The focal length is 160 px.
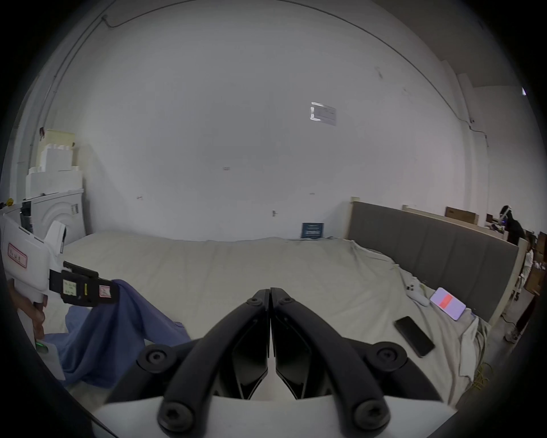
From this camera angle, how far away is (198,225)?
3.288 feet

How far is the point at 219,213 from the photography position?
1020 millimetres

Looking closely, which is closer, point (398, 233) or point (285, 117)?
point (398, 233)

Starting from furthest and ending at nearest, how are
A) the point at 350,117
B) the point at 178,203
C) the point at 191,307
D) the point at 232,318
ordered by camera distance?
the point at 350,117
the point at 178,203
the point at 191,307
the point at 232,318

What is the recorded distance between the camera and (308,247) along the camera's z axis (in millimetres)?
929

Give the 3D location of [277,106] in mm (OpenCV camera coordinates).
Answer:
(27, -788, 952)

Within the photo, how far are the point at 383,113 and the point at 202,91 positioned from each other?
1601mm

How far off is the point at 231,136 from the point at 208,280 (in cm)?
86.1

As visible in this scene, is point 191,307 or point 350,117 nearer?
point 191,307

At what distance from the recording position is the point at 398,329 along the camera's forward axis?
310 millimetres

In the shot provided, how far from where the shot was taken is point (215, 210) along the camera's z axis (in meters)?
1.012

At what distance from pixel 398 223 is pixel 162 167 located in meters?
1.453

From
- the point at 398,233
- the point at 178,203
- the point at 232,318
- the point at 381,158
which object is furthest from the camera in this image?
the point at 381,158

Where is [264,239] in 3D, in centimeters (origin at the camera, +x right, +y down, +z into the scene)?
(-6.4, 13.1, 107.7)

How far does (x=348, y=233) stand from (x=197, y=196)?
1095 mm

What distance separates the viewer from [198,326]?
32.9cm

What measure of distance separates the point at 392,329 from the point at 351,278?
0.288m

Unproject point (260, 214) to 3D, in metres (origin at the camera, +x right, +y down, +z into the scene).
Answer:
(-0.087, -0.031, 1.084)

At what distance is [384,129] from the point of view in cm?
115.5

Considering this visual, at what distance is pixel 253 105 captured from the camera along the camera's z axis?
919mm

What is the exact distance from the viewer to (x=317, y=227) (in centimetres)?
119.2

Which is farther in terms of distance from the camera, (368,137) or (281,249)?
(368,137)

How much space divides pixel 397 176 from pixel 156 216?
211.2cm
